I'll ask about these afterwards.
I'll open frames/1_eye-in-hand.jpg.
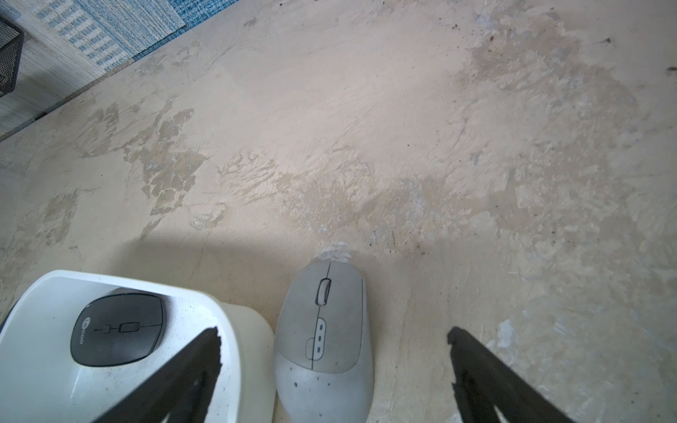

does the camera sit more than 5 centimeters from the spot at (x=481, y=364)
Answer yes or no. Yes
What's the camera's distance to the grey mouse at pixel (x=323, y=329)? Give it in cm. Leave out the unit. 15.2
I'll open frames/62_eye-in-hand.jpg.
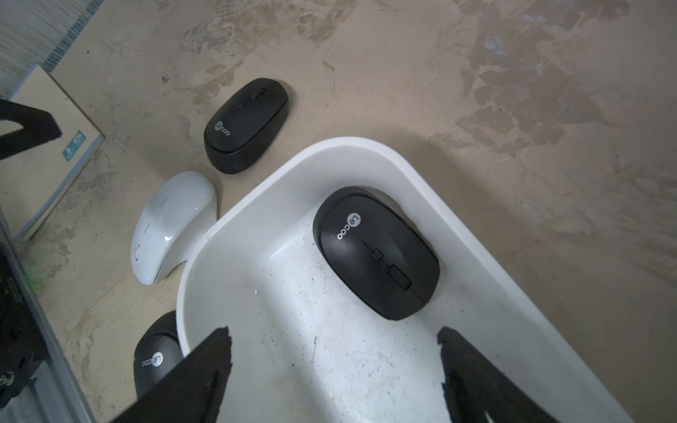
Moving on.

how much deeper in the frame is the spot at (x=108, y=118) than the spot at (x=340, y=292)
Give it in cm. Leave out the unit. 13.4
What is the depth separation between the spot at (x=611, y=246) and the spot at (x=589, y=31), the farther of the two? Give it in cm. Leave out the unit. 3.2
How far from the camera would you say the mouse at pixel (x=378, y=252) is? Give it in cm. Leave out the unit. 16.2
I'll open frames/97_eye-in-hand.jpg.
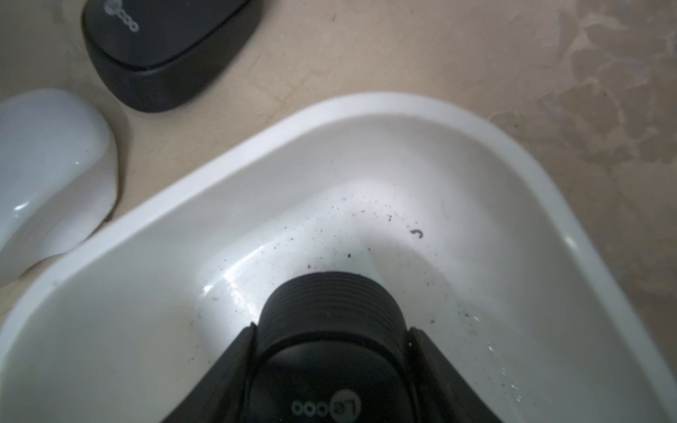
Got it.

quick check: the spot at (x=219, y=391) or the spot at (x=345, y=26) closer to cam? spot at (x=219, y=391)
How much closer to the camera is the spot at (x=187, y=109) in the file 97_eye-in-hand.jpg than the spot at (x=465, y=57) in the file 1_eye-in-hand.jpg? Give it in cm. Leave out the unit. 9.1
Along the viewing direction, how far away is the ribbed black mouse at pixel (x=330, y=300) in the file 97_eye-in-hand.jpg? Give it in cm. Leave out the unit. 8.2
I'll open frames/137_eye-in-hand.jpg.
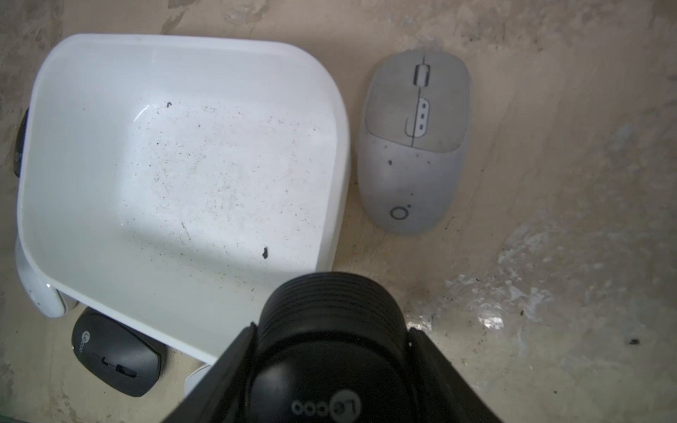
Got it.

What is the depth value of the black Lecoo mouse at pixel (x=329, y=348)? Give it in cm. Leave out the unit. 7.1
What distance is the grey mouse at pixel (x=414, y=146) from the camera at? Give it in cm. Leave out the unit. 13.1
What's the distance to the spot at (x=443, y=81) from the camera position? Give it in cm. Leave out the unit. 13.8
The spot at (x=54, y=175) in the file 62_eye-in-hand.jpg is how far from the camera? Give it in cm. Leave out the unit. 32.2
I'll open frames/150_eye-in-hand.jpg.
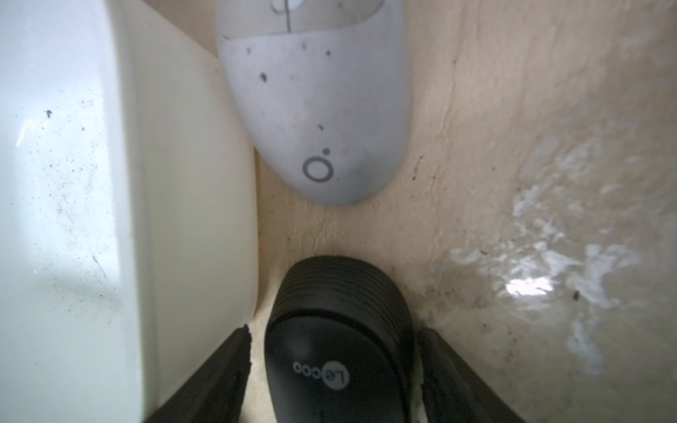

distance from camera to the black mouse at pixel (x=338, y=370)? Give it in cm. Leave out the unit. 8.5
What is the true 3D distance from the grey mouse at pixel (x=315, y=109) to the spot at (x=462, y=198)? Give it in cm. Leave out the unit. 6.3
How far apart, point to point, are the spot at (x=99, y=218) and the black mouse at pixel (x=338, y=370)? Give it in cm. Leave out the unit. 19.3
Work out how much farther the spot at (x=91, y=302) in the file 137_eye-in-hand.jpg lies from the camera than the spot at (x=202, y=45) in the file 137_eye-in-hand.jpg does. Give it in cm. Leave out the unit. 2.3
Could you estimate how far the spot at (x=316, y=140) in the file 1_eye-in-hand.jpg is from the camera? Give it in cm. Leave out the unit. 25.1
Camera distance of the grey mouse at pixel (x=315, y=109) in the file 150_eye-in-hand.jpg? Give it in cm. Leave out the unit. 7.3
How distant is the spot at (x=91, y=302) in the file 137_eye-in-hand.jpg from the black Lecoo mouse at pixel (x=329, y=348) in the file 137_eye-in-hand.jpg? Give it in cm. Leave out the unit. 18.9
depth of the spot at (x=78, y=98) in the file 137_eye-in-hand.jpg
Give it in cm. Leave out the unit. 19.9
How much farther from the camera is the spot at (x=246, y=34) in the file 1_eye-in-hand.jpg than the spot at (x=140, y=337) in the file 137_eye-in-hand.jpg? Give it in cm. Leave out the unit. 14.1
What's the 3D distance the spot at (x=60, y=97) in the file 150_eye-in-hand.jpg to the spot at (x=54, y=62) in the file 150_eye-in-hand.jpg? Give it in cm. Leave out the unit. 2.4
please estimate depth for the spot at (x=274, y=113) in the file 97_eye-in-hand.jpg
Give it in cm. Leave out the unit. 13.3
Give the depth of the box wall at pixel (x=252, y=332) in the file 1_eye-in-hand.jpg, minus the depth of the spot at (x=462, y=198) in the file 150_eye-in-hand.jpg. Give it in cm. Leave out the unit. 7.8
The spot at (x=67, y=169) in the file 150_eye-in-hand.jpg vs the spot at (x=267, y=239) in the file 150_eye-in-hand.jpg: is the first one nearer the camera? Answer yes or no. No
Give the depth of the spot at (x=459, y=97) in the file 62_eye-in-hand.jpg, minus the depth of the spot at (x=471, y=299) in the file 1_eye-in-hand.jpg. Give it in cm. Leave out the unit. 3.6
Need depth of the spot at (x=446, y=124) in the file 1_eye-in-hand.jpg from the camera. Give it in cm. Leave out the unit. 21.2
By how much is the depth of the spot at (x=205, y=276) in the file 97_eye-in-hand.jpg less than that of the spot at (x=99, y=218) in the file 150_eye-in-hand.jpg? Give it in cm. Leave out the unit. 4.1
